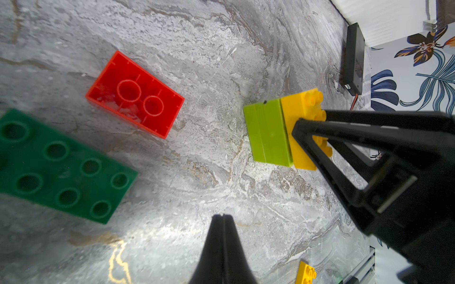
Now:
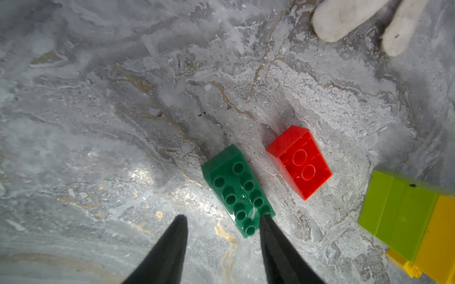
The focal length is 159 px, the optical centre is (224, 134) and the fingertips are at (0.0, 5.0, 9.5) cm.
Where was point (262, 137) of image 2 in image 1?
[81, 90]
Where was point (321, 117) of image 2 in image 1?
[159, 49]
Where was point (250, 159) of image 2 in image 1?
[78, 125]
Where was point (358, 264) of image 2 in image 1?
[274, 180]
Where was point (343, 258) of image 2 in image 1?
[259, 183]
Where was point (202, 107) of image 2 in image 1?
out of view
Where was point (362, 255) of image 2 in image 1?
[274, 171]
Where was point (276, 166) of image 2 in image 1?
[122, 120]
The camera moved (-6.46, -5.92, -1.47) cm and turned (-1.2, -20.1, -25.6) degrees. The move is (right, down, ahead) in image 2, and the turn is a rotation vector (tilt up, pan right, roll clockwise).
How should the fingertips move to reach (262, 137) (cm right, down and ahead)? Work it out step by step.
Match in image 1: (81, 90)
Lens distortion: small
Corrected for the turn = (81, 90) rotated by (1.2, 20.1, 25.6) degrees = (184, 58)
Shift in y = 58 - 137 = -79 px
Pixels from centre = 58 - 134 = -76 px
Depth = (focal length * move down - pixels from centre * move ahead) / shift = (159 * (-5.92) - (-76) * (-1.47)) / (-79) = (-941.28 - 111.72) / (-79) = -1053 / (-79) = 13.3 cm
Right of the camera = (x - centre x) * depth / focal length = (262 - 224) * 13.3 / 159 = 3.2 cm
Down from the camera = (y - centre y) * depth / focal length = (137 - 134) * 13.3 / 159 = 0.3 cm
From the fingertips = (right, down, depth) - fingertips = (3.2, 0.3, 13.3) - (0.0, 5.0, 9.5) = (3.2, -4.7, 3.8) cm
If I closed now, would that point be between the fingertips? no
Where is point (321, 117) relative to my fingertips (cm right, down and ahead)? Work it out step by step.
Match in image 1: (159, 49)
Lens distortion: small
Corrected for the turn = (159, 49) rotated by (1.2, 20.1, 25.6) degrees = (258, 41)
Shift in y = 41 - 117 = -76 px
Pixels from centre = 41 - 134 = -93 px
Depth = (focal length * move down - pixels from centre * move ahead) / shift = (159 * (-5.92) - (-93) * (-1.47)) / (-76) = (-941.28 - 136.71) / (-76) = -1077.99 / (-76) = 14.2 cm
Right of the camera = (x - centre x) * depth / focal length = (321 - 224) * 14.2 / 159 = 8.7 cm
Down from the camera = (y - centre y) * depth / focal length = (117 - 134) * 14.2 / 159 = -1.5 cm
From the fingertips = (right, down, depth) - fingertips = (8.7, -1.5, 14.2) - (0.0, 5.0, 9.5) = (8.7, -6.5, 4.7) cm
If I closed now, would that point be between the fingertips? no
